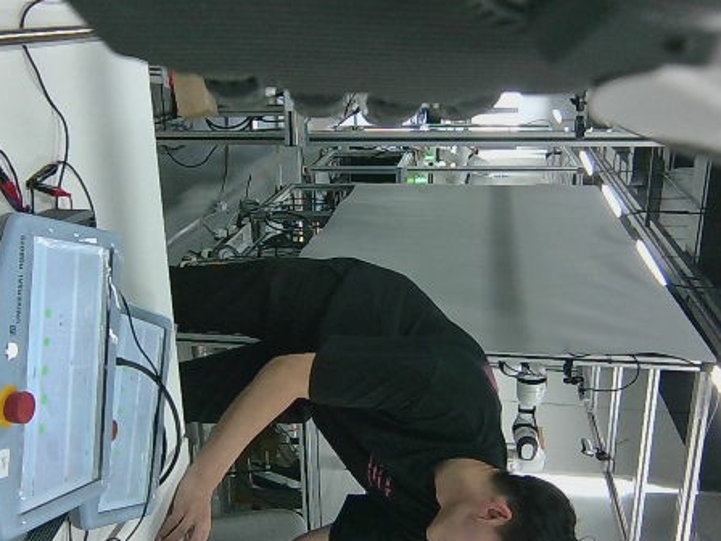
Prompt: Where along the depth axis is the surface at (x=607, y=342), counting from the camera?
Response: 190.0cm

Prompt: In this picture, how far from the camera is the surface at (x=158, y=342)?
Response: 105.1cm

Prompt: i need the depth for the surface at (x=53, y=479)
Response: 71.7cm

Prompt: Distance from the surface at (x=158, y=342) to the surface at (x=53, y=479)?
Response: 34.9cm

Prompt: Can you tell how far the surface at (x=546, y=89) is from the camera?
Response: 10.0cm

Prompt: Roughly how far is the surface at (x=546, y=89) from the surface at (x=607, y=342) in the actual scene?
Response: 190.7cm

